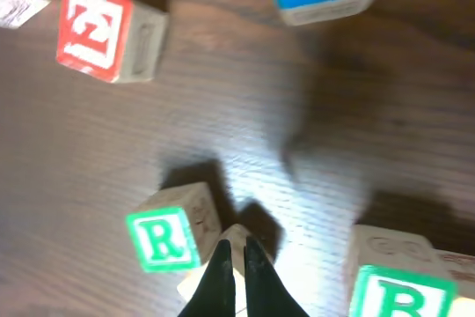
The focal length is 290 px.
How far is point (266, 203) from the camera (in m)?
0.14
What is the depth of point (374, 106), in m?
0.11
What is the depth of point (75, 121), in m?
0.16
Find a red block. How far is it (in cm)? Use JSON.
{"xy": [96, 32], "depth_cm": 10.7}
